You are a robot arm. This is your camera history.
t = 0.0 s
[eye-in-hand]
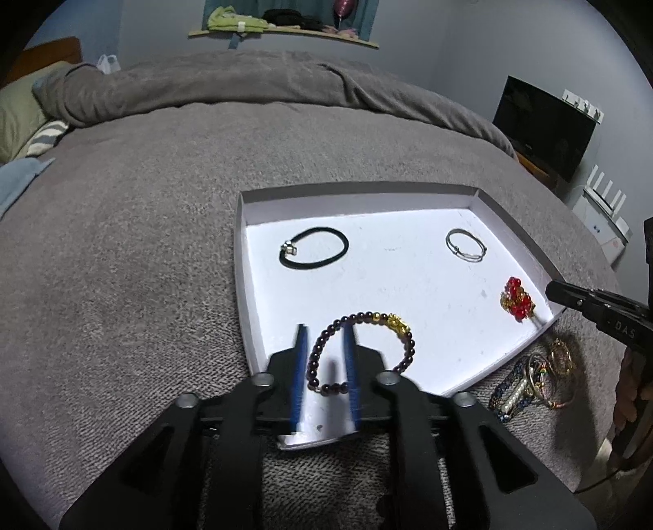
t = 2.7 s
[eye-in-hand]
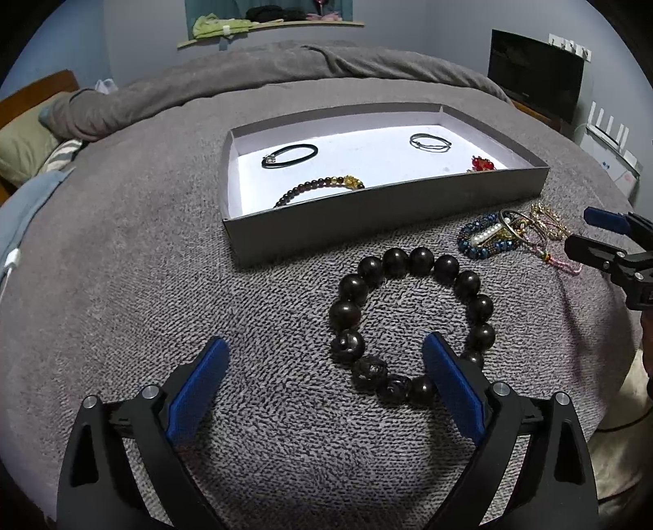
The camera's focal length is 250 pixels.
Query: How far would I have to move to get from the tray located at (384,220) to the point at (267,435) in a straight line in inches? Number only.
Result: 5.0
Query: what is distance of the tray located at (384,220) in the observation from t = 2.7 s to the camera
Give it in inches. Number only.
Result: 5.7
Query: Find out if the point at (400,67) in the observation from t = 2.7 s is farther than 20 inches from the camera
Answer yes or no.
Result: yes
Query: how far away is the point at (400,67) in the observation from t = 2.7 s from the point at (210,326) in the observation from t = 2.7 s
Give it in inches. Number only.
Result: 35.4
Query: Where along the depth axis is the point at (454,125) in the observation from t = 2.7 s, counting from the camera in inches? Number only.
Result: 10.7
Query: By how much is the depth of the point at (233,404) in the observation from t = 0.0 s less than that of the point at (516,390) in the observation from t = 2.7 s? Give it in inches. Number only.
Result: 1.1
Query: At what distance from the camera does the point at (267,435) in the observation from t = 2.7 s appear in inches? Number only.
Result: 3.3
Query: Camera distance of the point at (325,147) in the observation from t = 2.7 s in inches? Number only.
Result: 9.8
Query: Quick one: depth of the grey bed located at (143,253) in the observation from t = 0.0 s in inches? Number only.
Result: 6.9
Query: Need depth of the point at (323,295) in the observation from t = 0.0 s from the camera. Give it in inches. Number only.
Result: 6.9
